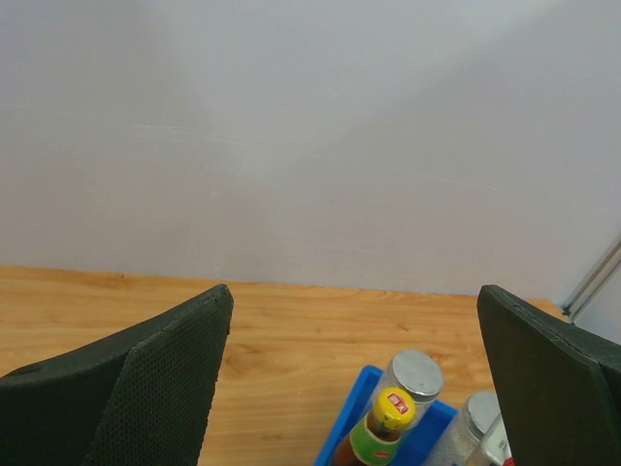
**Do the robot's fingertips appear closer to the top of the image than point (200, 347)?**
yes

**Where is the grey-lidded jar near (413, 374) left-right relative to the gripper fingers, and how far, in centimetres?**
right by 5.3

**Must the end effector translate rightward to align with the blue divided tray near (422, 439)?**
yes

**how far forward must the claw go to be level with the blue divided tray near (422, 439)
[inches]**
2.3

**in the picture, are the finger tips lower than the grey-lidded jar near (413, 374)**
no

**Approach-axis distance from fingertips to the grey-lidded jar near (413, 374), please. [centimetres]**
8.4

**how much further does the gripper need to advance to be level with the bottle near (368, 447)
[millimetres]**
8

